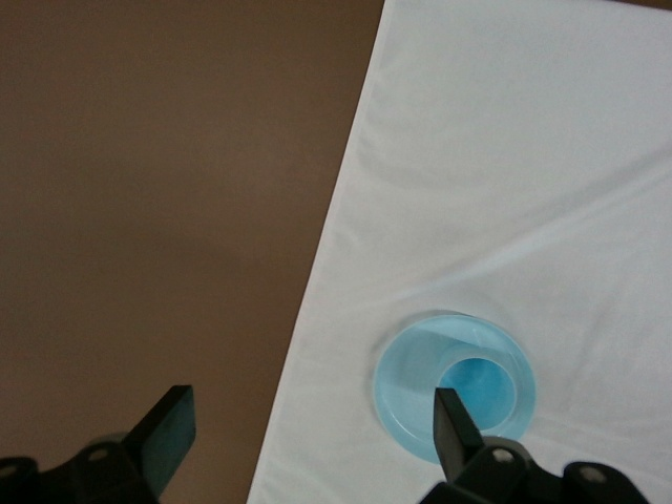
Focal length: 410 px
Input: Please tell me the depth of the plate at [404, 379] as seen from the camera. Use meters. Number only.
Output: 0.483
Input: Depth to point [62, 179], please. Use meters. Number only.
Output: 0.542
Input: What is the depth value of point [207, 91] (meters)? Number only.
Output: 0.500
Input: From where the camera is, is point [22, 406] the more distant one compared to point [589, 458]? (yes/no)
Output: yes
